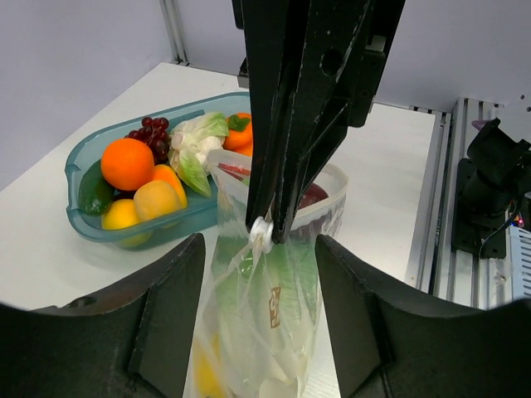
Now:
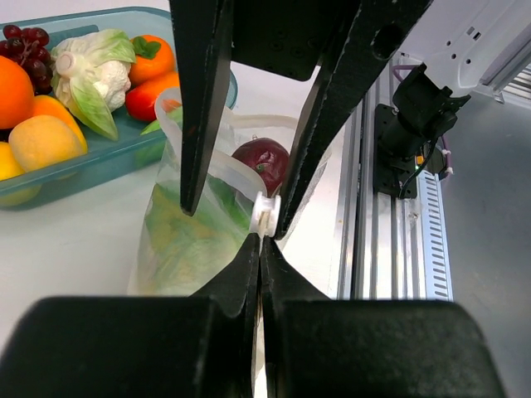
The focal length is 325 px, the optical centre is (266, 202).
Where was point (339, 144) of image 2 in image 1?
[414, 200]
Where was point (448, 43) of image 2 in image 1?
[522, 97]
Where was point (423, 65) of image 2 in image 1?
[496, 119]
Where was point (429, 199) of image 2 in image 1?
[523, 260]
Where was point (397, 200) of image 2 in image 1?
[481, 259]
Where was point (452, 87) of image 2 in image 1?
[529, 140]
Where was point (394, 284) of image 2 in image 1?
hidden
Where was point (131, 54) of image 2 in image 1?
[225, 129]
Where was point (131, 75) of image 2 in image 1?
[225, 146]
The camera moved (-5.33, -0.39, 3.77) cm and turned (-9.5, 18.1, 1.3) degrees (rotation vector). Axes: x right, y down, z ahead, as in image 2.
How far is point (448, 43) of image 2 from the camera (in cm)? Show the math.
Same point in image 1: (522, 97)
Lens distortion: small
Corrected for the turn = (522, 97) rotated by (9.5, -18.1, -1.3) degrees = (393, 53)
Disparity in x = 393 - 448 = -55 px
Pixels from centre = 393 - 266 = 127 px
Depth = (focal length * move right - pixels from centre * move ahead) / disparity = (325 * (-5.33) - 127 * 3.77) / (-55) = (-1732.25 - 478.79) / (-55) = -2211.04 / (-55) = 40.2 cm
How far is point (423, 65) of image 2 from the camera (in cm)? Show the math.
Same point in image 1: (496, 119)
Lens distortion: small
Corrected for the turn = (496, 119) rotated by (9.5, -18.1, -1.3) degrees = (372, 72)
Disparity in x = 372 - 423 = -51 px
Pixels from centre = 372 - 266 = 106 px
Depth = (focal length * move right - pixels from centre * move ahead) / disparity = (325 * (-5.33) - 106 * 3.77) / (-51) = (-1732.25 - 399.62) / (-51) = -2131.87 / (-51) = 41.8 cm
